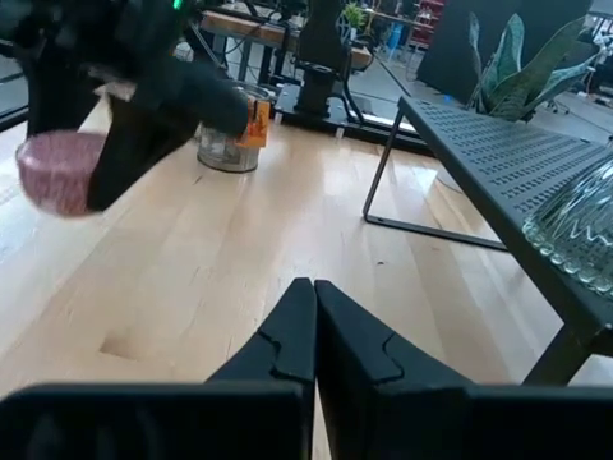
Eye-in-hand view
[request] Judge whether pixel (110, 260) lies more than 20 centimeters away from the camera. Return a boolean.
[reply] True
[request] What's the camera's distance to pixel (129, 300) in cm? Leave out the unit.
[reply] 28
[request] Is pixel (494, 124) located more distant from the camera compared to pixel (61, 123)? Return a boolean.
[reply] True
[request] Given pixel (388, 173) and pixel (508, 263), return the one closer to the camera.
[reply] pixel (508, 263)
